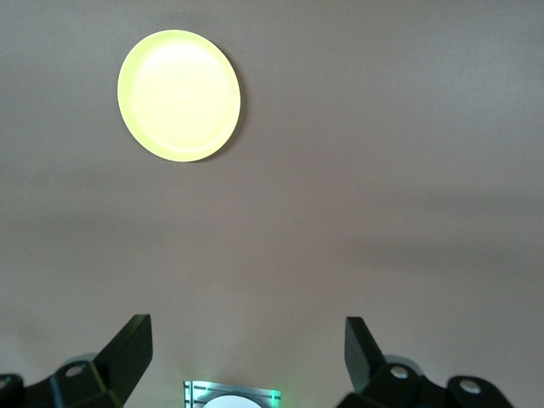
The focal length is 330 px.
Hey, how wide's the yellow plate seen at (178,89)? Roughly 7.3 in.
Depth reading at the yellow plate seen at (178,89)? About 19.3 in.
